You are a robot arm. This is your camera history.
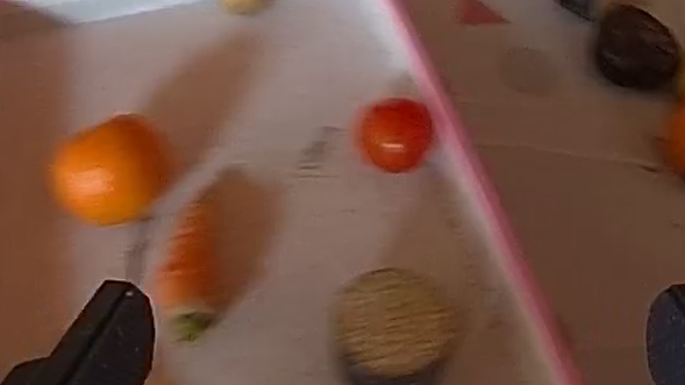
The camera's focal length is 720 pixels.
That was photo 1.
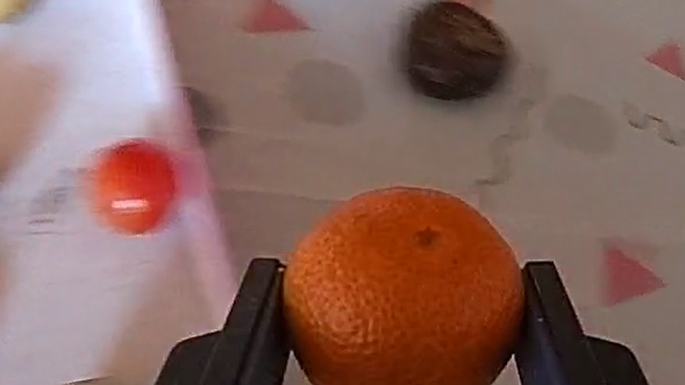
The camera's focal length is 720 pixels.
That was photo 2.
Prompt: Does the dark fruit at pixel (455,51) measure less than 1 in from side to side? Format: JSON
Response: {"value": false}

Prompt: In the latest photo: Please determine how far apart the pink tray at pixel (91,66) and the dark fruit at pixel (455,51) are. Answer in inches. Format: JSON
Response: {"value_in": 5.3}

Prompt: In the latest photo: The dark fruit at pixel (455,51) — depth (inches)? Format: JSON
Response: {"value_in": 10.4}

